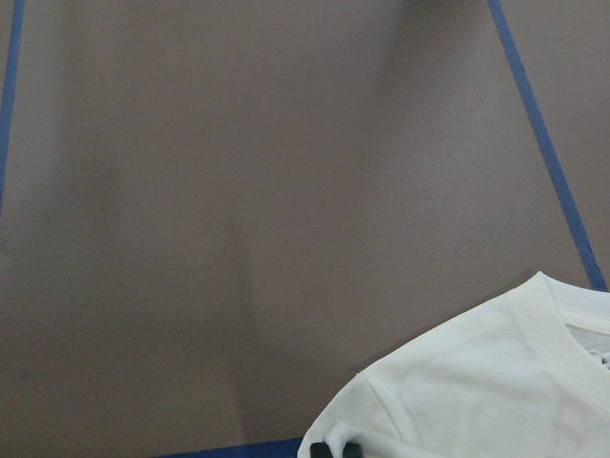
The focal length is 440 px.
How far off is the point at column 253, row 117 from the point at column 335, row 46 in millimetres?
Approx. 92 mm
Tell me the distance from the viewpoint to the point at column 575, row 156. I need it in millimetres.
Approx. 317 mm
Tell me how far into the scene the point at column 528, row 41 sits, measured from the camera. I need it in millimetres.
Approx. 353 mm
